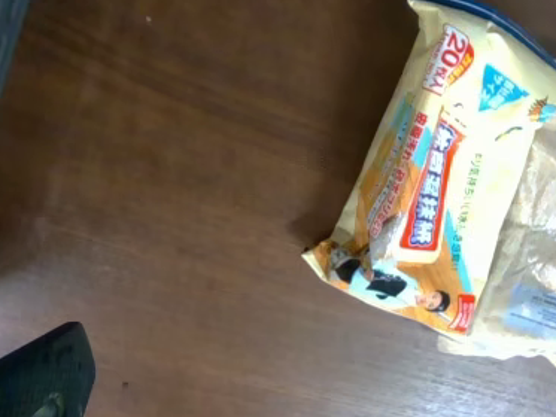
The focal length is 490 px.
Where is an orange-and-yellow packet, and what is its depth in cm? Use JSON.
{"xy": [406, 255], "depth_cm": 29.8}
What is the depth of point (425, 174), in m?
0.299
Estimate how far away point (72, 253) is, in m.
0.318
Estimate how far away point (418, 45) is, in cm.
30.8
